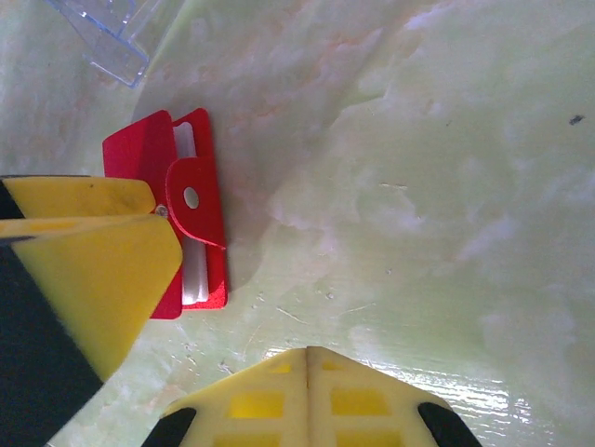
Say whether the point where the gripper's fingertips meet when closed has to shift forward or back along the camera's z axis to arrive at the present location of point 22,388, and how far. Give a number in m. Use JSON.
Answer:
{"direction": "back", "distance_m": 0.022}

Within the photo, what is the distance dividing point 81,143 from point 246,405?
254 millimetres

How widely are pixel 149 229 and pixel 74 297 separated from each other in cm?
2.6

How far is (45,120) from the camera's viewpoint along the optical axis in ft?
0.929

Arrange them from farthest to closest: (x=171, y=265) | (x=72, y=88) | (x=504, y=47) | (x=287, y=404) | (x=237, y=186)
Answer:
(x=72, y=88) > (x=237, y=186) > (x=504, y=47) > (x=171, y=265) > (x=287, y=404)

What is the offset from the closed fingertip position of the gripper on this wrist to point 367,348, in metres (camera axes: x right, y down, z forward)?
(0.027, 0.016, 0.059)

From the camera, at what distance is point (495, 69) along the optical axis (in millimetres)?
129

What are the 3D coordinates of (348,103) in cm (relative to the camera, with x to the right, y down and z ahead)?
(2.1, -5.2, 15.7)

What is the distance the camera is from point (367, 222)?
0.153 metres

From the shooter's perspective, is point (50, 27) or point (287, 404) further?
point (50, 27)

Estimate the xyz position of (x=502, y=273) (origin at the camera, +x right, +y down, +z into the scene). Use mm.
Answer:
(72, 17, 128)

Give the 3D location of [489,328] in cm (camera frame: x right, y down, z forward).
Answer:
(6.8, 3.8, 13.0)

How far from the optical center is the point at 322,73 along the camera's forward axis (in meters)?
0.164

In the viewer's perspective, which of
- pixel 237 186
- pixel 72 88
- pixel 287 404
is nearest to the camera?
pixel 287 404

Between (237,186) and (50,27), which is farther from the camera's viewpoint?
(50,27)

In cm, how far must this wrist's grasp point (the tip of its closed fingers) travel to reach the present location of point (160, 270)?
4.6

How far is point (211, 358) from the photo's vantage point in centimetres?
19.5

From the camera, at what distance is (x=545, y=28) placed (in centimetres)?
12.2

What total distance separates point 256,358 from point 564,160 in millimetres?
154

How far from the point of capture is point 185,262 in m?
0.186

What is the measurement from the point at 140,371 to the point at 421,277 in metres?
0.183

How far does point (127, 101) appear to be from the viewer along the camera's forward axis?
23.2 cm

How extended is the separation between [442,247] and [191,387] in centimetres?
15.6

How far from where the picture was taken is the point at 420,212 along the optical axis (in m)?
0.142

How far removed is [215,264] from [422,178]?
4.33 inches

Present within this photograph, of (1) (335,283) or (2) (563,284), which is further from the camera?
(1) (335,283)

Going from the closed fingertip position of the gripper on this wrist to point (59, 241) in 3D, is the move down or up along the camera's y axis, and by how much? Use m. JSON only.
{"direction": "up", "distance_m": 0.033}
